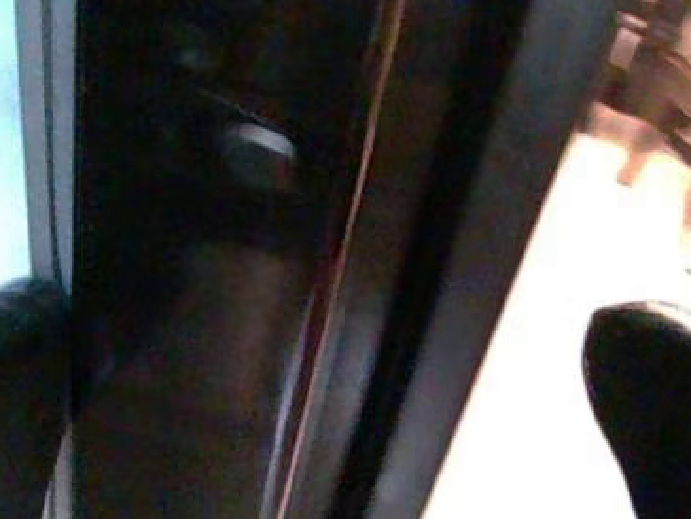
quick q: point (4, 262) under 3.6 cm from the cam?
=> no
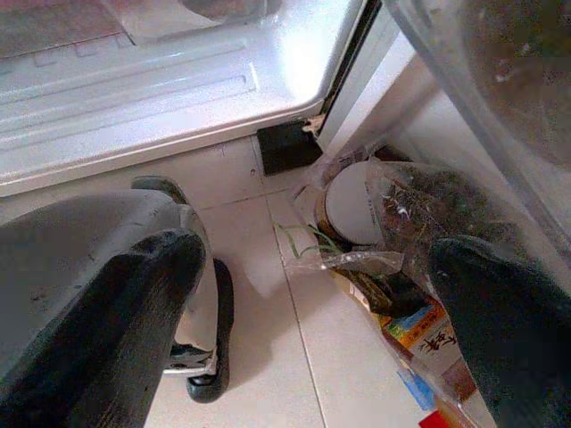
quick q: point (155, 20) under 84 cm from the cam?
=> yes
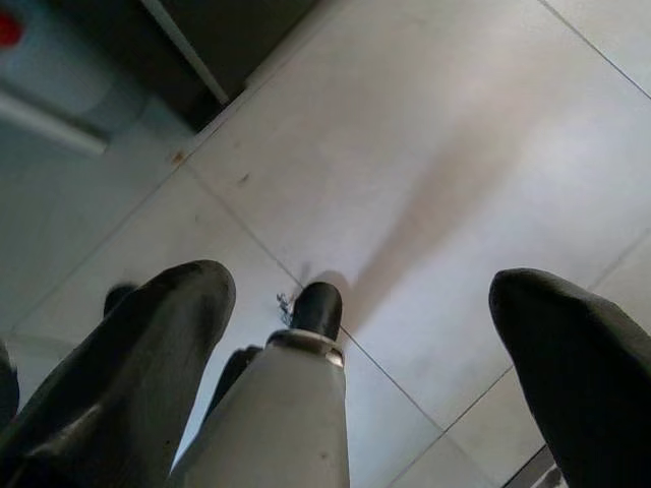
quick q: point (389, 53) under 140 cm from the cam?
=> yes
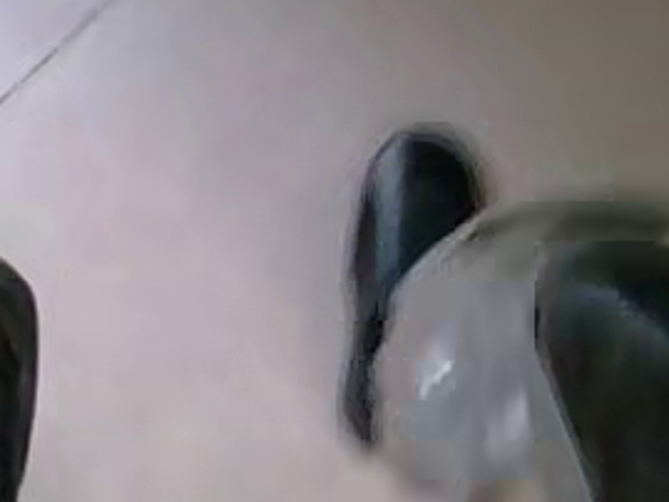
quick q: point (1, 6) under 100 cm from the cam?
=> yes
